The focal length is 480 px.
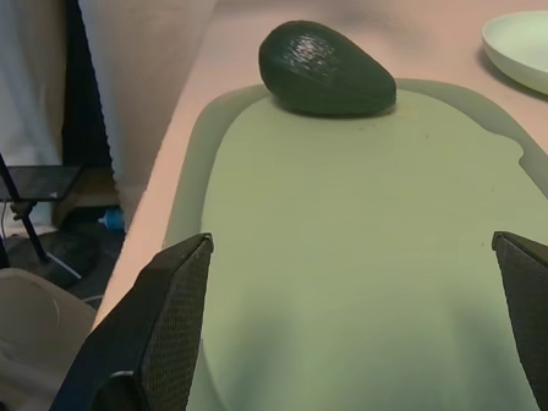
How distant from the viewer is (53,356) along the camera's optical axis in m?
0.341

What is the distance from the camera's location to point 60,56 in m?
1.106

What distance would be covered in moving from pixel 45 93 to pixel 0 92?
84mm

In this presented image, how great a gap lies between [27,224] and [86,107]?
30.7cm

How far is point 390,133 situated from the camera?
0.990 ft

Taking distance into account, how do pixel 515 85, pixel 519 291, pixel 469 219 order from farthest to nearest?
1. pixel 515 85
2. pixel 469 219
3. pixel 519 291

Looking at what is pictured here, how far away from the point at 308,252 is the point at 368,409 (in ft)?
0.261

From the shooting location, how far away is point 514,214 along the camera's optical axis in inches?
9.20

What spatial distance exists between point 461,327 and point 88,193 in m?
1.224

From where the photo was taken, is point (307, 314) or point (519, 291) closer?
point (519, 291)

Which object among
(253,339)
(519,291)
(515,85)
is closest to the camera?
(519,291)

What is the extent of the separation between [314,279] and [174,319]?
0.112 m

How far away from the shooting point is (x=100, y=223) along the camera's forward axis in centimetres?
131.2

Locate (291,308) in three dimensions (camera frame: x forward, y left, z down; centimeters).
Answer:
(19.3, -0.7, 4.2)

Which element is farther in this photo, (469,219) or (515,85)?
(515,85)

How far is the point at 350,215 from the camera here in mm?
239

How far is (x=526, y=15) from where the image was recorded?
0.424 m

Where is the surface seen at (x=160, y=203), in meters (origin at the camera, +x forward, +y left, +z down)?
(0.255, 0.058, -0.001)

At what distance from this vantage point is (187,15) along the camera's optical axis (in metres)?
0.994

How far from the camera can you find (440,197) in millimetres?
247

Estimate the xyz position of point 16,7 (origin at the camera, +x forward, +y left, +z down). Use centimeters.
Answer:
(94.3, 47.8, -36.8)

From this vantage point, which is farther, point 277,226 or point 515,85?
point 515,85

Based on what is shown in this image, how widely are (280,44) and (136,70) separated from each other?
831mm
